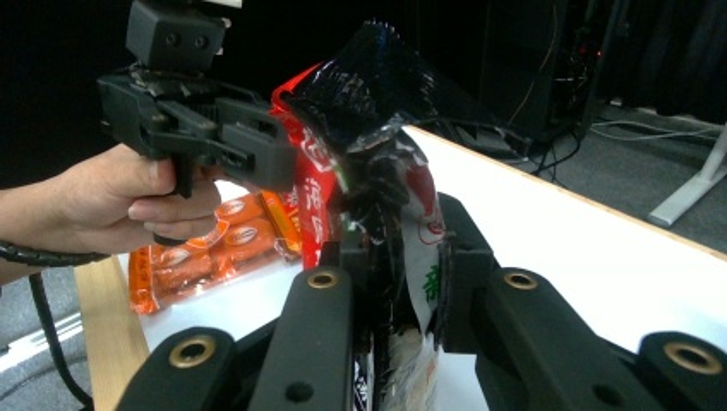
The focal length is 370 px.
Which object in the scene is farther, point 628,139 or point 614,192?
point 628,139

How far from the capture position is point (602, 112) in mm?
1971

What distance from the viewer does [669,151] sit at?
1647mm

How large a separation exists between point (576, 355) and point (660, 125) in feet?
7.514

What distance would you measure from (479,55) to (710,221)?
1.006 m

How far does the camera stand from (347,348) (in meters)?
0.055

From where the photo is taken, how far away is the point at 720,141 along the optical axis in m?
1.337

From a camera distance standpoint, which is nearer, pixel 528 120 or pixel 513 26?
pixel 513 26

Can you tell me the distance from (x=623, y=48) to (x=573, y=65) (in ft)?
1.364

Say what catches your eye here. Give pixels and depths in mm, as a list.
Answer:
- crinkled foil (391, 256): 77 mm

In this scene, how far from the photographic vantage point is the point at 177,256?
0.441 metres

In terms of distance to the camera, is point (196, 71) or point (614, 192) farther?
point (614, 192)

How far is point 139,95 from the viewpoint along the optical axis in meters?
0.195

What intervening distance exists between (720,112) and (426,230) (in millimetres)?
2327

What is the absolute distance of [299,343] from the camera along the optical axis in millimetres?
56

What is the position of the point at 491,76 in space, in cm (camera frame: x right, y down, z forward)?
(51.4, -51.5, 148.5)

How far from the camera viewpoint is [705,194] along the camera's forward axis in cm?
139.4

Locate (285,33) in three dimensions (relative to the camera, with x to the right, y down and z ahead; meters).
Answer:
(-0.258, -0.574, 1.242)
